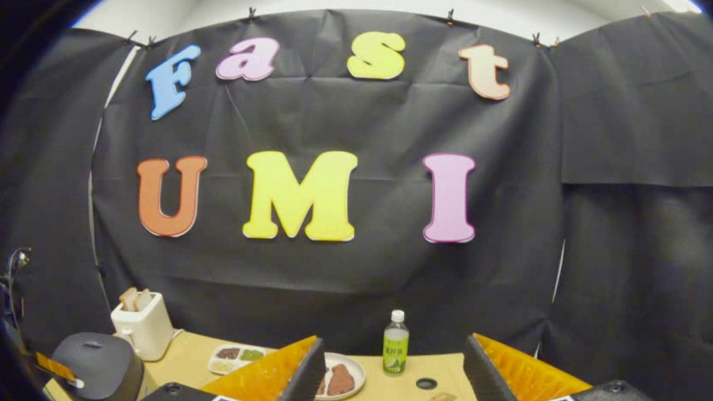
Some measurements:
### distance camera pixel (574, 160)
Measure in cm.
It's 76.6 cm away.

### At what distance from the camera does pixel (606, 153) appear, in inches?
The camera is 24.4 in from pixel (606, 153).

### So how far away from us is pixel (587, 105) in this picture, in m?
Around 0.704 m.

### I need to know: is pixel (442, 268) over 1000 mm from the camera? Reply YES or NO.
NO

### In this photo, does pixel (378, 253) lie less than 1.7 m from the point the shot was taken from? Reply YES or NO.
YES

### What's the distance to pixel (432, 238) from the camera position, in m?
Depth: 0.822 m.

